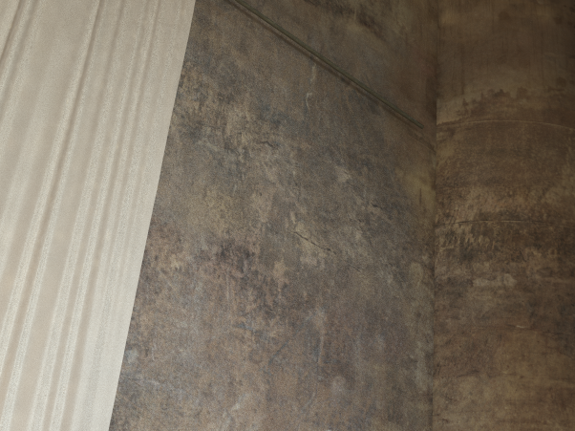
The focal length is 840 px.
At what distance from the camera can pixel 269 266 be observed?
28.4 ft

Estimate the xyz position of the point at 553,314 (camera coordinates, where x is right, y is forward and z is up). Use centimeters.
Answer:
(313, 978, -117)

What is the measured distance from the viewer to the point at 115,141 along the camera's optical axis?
7824 millimetres

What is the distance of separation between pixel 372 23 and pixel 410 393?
5149 millimetres

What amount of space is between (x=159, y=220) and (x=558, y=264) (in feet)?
16.6

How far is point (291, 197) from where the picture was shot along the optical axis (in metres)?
9.27

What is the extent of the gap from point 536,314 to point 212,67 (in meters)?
4.65

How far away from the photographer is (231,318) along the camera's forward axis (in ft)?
26.4

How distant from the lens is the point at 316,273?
9.05m

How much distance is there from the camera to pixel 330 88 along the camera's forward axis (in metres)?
10.5

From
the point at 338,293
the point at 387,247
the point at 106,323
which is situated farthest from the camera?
the point at 387,247

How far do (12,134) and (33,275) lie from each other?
1266 millimetres

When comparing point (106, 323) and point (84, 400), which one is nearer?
point (84, 400)

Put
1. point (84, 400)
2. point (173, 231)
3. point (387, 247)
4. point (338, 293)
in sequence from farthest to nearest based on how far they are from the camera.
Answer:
point (387, 247) > point (338, 293) > point (173, 231) > point (84, 400)

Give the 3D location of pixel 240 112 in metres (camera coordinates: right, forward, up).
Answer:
(-0.51, 9.28, 1.10)

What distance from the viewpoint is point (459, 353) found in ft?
31.7

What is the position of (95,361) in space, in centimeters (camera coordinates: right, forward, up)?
(-156, 672, -118)

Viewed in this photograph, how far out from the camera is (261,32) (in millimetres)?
10052

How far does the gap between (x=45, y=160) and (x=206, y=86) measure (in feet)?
7.89

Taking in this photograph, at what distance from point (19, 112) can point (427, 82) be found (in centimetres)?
640

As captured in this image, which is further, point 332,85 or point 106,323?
point 332,85

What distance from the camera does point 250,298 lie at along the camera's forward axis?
830 cm

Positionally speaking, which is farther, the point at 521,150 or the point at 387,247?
the point at 521,150
